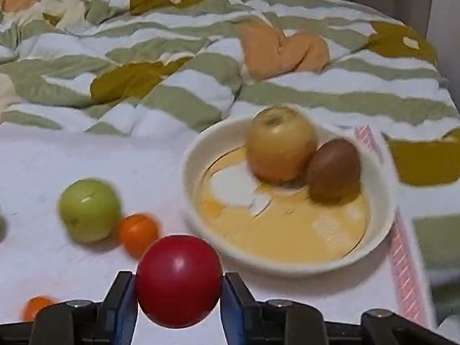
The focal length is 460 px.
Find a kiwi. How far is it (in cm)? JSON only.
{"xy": [334, 170], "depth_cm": 39.8}
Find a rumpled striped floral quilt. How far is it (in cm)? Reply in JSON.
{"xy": [107, 42], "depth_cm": 105.7}
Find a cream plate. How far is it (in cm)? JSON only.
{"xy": [291, 239], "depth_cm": 38.9}
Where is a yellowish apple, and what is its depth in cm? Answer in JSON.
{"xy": [280, 143], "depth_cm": 40.9}
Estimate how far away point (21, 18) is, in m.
1.057
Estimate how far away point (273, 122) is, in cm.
41.7
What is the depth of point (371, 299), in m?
0.346
